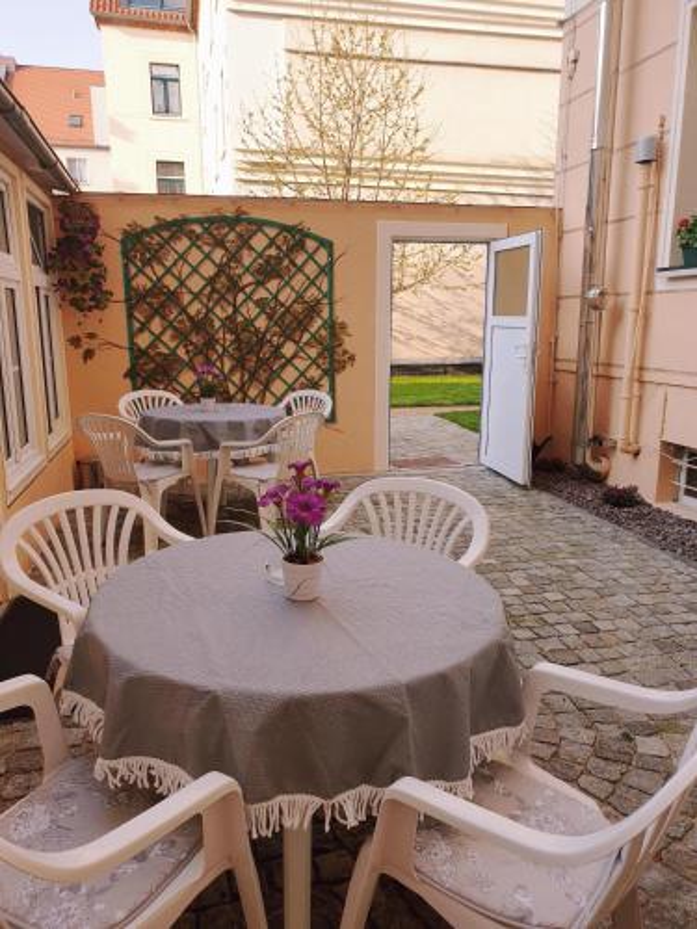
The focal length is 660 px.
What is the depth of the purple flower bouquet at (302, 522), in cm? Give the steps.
Opposite edges: (298, 461), (300, 601)
True size ~ 29.6 cm
Apparent size = sqrt((300 - 298)**2 + (601 - 461)**2) = 140 px
Depth = focal length * true size / apparent size = 660 * 29.6 / 140 = 139.5 cm
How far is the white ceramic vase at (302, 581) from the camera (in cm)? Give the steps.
Opposite edges: (302, 564), (302, 602)
True size ~ 8.1 cm
Apparent size = 602 - 564 = 38 px
Depth = focal length * true size / apparent size = 660 * 8.1 / 38 = 140.7 cm
